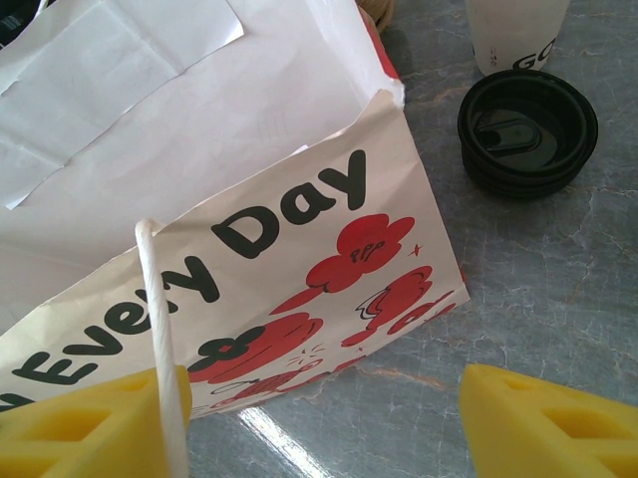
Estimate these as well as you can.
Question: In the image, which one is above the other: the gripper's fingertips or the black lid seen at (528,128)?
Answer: The black lid seen at (528,128).

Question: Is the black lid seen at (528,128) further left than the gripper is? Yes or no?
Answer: No.

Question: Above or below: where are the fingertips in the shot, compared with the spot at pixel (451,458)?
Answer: Above.

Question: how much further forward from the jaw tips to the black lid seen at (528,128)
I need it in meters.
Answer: 0.221 meters.

